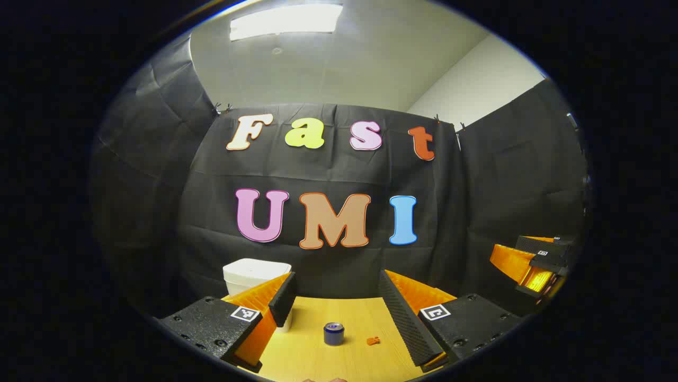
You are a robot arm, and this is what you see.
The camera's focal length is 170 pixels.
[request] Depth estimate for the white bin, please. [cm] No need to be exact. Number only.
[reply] 38
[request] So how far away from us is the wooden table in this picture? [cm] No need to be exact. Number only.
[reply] 55
